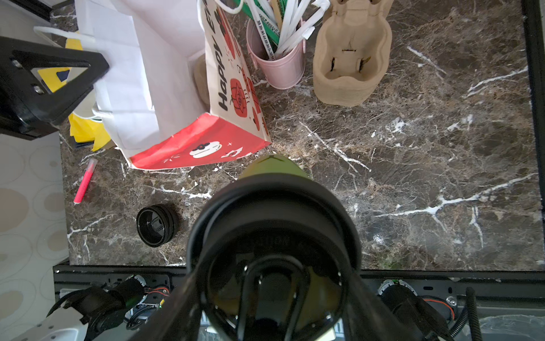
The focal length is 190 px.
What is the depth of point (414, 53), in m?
0.366
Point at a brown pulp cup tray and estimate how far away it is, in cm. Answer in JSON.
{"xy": [350, 59], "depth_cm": 31.9}
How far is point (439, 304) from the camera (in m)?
0.349
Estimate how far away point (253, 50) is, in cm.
33.3
